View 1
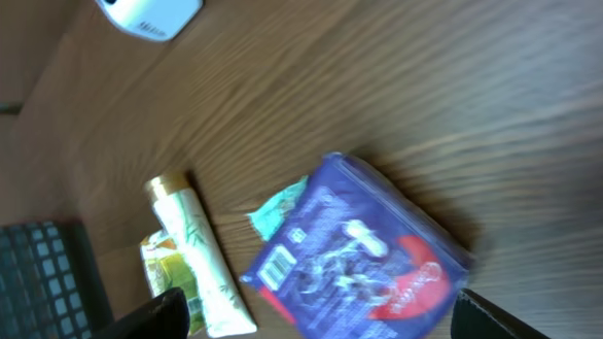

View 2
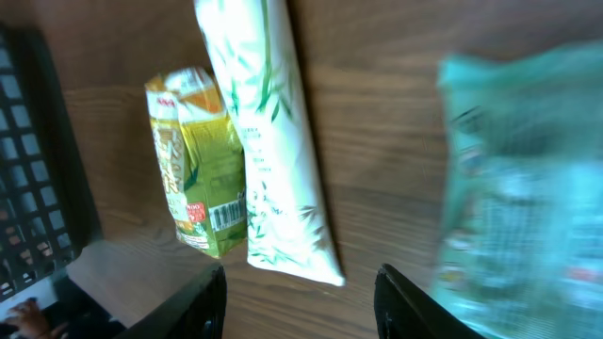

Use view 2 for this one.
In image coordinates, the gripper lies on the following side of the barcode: right.
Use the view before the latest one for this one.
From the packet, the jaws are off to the left as seen in the photo.
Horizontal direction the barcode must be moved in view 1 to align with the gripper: right.
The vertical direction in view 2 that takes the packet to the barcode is down.
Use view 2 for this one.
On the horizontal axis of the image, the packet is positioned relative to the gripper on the left.
